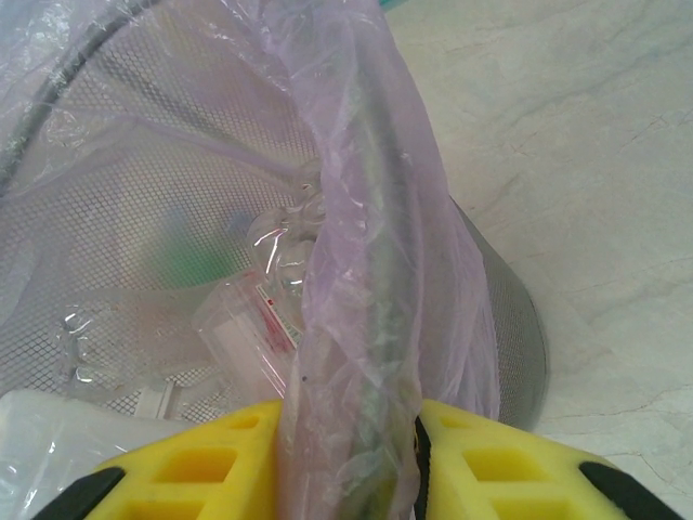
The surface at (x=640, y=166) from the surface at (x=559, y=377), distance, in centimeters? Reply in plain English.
approx 16.1 cm
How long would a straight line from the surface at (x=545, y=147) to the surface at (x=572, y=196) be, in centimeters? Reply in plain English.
About 4.8 cm, straight-line.
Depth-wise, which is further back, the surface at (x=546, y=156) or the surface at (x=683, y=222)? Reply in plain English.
Farther: the surface at (x=546, y=156)
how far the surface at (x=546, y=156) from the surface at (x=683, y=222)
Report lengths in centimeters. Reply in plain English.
Close to 10.5 cm.
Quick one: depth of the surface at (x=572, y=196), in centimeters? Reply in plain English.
I'd estimate 32.2 cm.
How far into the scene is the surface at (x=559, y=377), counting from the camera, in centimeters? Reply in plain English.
The depth is 29.9 cm.
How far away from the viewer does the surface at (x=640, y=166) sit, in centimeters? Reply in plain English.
I'd estimate 30.1 cm.
